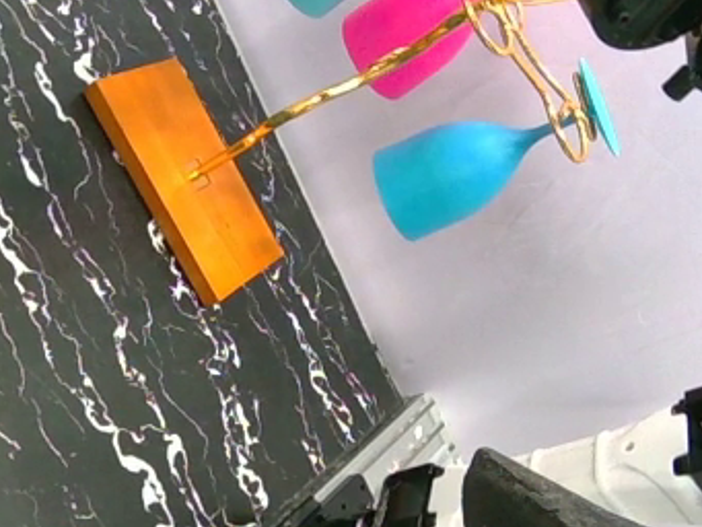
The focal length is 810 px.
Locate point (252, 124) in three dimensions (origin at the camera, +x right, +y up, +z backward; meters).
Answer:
(-0.105, 0.145, -0.862)

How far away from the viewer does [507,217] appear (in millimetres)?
851

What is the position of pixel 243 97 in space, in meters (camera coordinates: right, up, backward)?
(-0.115, 0.174, -0.868)

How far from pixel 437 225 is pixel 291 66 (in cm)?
33.8

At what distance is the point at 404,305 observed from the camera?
934 millimetres

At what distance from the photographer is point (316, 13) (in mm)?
641

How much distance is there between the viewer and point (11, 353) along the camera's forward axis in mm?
524

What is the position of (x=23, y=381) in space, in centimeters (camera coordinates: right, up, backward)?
(-22.3, -8.0, -52.3)

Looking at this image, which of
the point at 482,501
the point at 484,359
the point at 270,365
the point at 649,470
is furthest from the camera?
the point at 484,359

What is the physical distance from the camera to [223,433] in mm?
665

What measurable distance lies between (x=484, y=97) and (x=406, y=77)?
0.526 ft

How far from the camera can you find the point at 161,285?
2.186ft

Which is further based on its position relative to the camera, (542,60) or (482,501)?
(542,60)

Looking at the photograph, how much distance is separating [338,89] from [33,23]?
0.258 metres

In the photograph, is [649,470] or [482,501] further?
[649,470]

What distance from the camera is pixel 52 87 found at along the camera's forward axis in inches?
25.36

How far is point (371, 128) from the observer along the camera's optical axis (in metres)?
0.888

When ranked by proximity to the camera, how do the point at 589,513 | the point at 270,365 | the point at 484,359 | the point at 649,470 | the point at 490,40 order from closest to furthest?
the point at 589,513 → the point at 649,470 → the point at 490,40 → the point at 270,365 → the point at 484,359

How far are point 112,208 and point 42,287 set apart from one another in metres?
0.110

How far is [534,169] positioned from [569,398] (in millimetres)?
243

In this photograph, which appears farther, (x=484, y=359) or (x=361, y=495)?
(x=484, y=359)

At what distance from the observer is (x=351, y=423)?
2.692 ft

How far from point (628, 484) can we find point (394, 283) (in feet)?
1.456
